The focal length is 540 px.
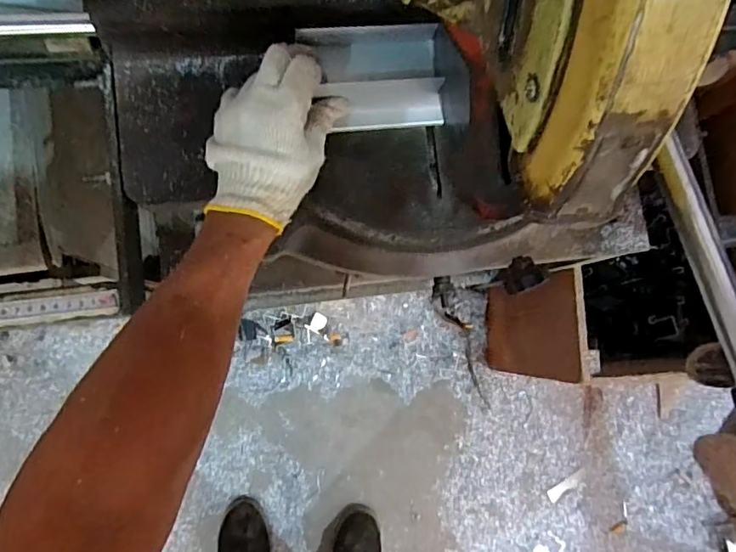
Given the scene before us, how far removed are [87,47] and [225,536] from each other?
932mm

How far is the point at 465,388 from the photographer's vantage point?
119.7 cm

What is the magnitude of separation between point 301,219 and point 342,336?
0.693 m

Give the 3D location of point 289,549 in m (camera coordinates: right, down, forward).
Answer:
(-0.161, 0.563, 1.116)

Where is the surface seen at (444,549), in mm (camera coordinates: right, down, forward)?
(166, 588, 1170)

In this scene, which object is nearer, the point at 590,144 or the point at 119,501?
the point at 590,144

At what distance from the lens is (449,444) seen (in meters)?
1.187

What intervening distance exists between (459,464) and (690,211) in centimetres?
102.2

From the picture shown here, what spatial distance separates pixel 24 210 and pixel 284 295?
49.9 cm

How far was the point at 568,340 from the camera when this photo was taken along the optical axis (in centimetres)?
83.7

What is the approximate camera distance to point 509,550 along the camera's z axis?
3.889 ft

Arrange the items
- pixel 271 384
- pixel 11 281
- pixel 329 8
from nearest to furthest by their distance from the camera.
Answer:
pixel 329 8
pixel 11 281
pixel 271 384

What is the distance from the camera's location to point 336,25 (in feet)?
1.478

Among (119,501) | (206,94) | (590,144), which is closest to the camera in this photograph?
(590,144)

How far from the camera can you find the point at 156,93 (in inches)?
19.20

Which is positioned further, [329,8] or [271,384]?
[271,384]

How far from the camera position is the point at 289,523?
1126 mm

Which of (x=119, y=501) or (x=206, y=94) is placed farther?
(x=206, y=94)

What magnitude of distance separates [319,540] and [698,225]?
107.2cm

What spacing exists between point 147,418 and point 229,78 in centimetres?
32.8

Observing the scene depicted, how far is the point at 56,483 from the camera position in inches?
10.01

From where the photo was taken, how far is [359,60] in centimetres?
47.4

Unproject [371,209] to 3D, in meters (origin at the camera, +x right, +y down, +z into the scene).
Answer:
(0.004, -0.062, 0.503)
